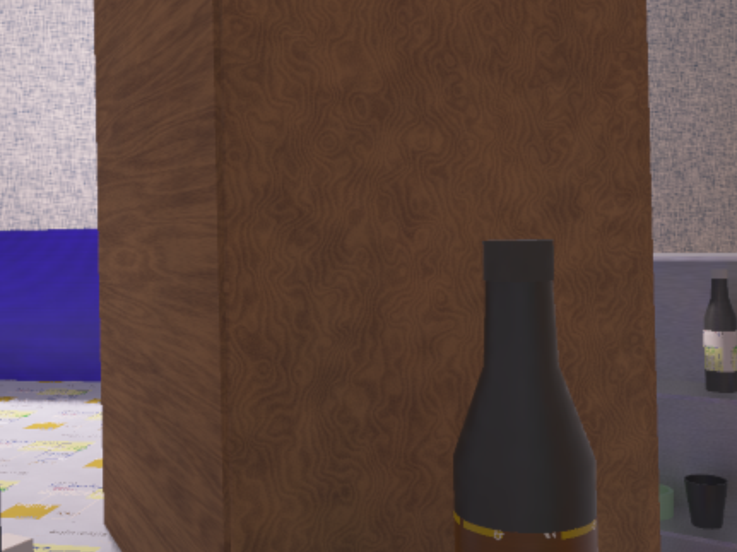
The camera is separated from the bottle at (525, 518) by 37.3 centimeters.
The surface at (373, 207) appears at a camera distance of 47.9 centimeters.
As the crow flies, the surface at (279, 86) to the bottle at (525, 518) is 23.3 centimeters.
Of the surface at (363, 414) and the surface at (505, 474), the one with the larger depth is the surface at (363, 414).
